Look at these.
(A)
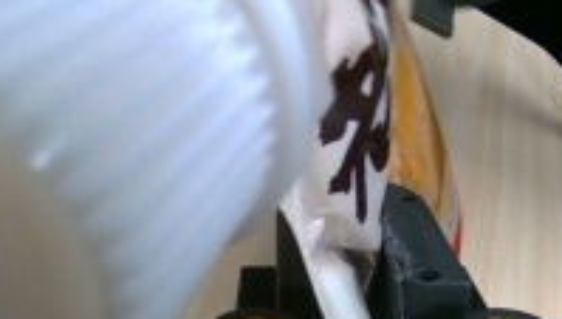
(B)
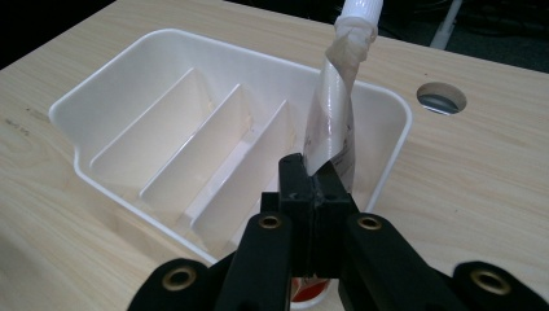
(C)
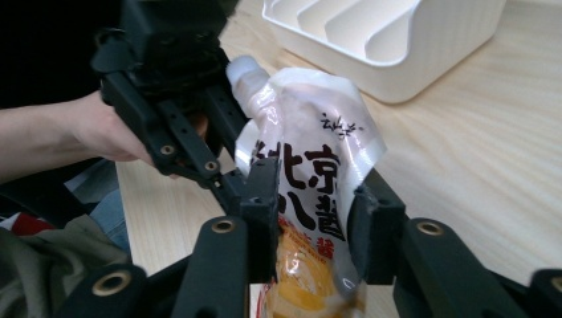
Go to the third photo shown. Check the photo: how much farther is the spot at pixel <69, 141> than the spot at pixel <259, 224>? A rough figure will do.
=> Approximately 16 cm
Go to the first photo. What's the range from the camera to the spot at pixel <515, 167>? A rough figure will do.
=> Approximately 24 cm
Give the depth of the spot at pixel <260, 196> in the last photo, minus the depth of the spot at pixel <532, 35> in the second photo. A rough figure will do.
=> -123 cm
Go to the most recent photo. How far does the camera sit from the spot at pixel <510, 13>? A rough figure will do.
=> Approximately 27 cm
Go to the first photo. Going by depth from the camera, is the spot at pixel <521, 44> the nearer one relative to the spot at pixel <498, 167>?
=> No
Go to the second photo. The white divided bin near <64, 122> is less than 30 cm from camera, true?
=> Yes
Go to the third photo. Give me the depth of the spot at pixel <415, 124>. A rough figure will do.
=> Approximately 24 cm
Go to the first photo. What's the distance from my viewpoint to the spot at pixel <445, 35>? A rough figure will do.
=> Approximately 28 cm
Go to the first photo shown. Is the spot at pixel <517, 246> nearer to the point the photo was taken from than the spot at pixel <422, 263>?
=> No
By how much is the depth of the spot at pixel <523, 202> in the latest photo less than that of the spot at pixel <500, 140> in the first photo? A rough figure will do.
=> 8 cm
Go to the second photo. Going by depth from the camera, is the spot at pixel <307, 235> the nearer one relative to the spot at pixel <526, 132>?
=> Yes
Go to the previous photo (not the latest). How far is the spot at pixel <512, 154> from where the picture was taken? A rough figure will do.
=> Approximately 25 cm
